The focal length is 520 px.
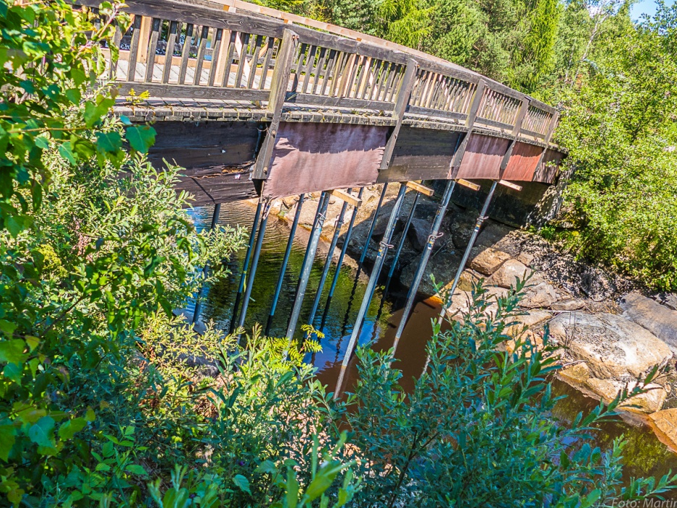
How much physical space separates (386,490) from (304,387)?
3.26 feet

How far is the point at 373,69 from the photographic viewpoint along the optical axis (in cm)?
652

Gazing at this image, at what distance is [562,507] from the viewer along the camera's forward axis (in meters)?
1.68

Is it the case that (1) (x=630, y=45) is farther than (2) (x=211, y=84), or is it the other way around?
(1) (x=630, y=45)

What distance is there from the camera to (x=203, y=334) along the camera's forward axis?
180 inches

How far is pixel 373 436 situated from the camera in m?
2.48

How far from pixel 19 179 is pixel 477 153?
32.3ft

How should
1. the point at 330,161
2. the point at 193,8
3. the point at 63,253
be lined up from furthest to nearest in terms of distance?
the point at 330,161 > the point at 193,8 > the point at 63,253

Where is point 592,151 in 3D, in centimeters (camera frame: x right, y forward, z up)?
(739, 1509, 298)

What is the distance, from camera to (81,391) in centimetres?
272

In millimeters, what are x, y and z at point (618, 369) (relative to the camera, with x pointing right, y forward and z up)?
(6912, 12798, -2850)

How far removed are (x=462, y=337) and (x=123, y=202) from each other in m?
2.27

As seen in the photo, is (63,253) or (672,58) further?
(672,58)

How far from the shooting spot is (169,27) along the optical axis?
3928 millimetres

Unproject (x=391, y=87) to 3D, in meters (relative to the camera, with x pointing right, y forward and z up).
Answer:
(0.71, 6.97, 2.23)

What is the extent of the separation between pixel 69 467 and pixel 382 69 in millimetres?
5919

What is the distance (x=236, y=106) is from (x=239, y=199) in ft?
3.65

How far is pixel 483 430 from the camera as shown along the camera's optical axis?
204 cm

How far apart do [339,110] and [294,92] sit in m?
0.96

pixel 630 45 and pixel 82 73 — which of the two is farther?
pixel 630 45

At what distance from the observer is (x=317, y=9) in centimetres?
3102

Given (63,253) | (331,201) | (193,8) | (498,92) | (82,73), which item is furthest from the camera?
(331,201)

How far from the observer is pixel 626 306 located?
15194mm
